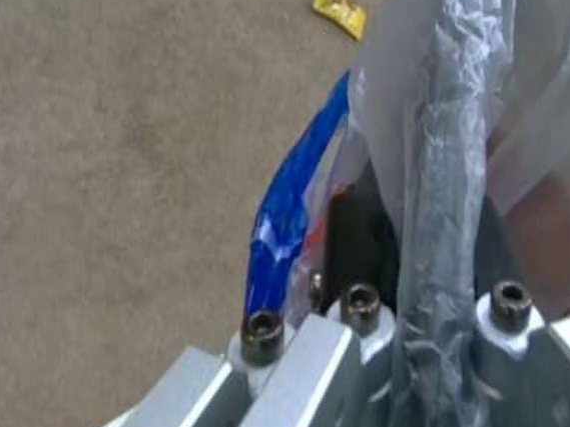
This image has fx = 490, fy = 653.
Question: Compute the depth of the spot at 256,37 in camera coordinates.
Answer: That's 65.6 centimeters.

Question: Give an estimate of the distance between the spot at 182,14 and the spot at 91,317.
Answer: About 31.0 centimeters, straight-line.

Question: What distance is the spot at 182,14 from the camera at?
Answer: Its depth is about 63.6 centimeters.

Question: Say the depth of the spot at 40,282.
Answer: I'd say 47.3 centimeters.

